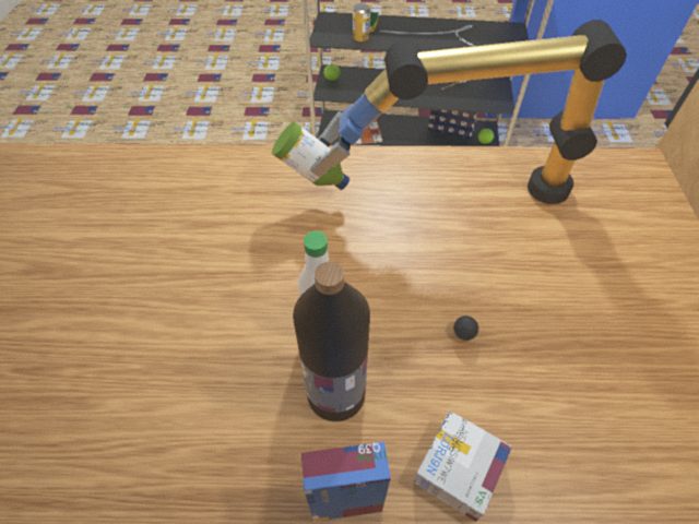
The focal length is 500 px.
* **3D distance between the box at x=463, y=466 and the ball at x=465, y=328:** 0.212 m
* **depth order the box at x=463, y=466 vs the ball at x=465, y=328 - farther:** the ball
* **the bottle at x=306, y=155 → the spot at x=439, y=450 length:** 0.520 m
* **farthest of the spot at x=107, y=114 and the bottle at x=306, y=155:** the spot at x=107, y=114
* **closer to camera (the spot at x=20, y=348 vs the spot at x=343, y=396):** the spot at x=343, y=396
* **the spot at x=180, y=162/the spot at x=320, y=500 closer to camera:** the spot at x=320, y=500
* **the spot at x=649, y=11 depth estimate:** 2.028 m
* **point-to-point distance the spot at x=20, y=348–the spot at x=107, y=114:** 2.020 m
